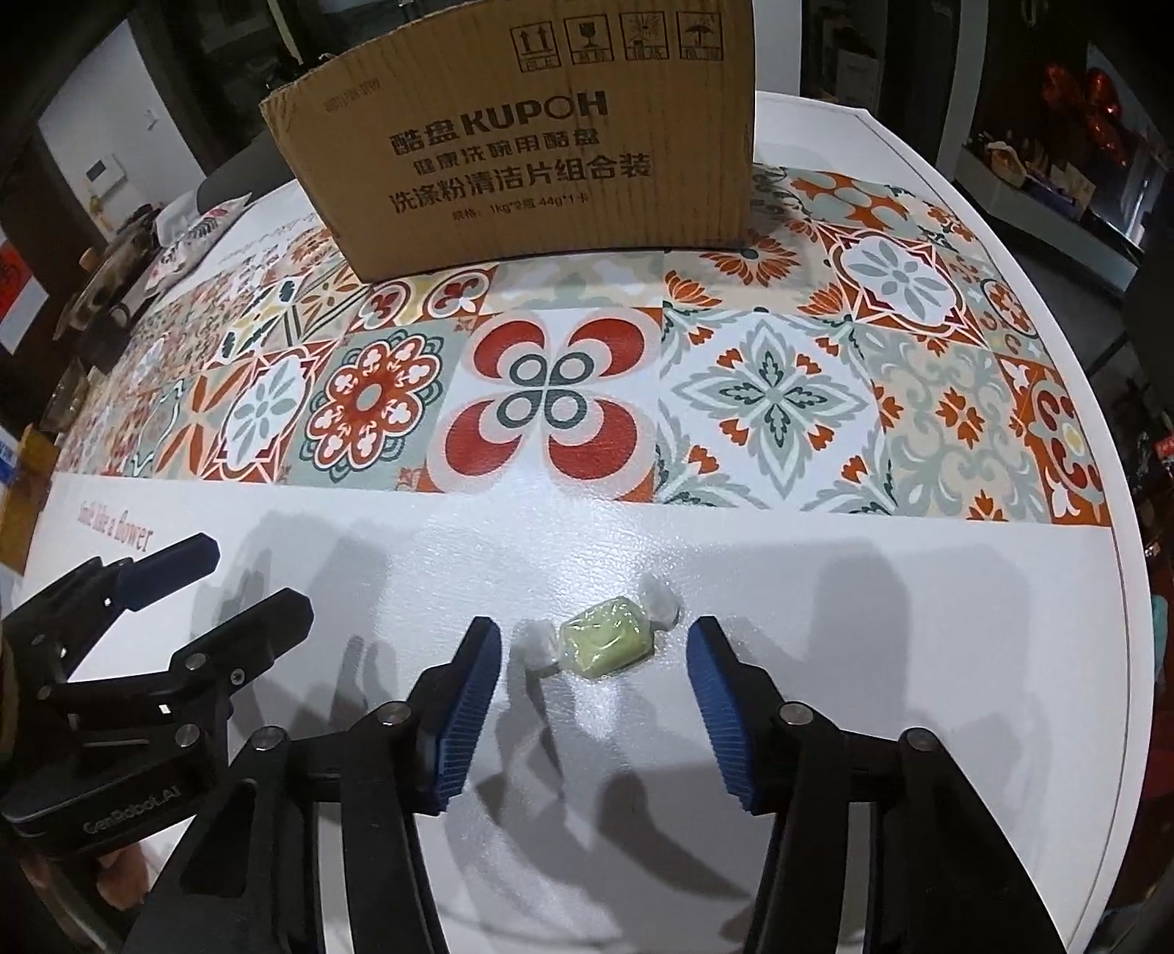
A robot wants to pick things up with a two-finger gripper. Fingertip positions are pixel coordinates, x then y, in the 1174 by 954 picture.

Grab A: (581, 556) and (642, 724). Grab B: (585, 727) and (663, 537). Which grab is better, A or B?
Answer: A

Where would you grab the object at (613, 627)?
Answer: [[582, 578], [635, 702]]

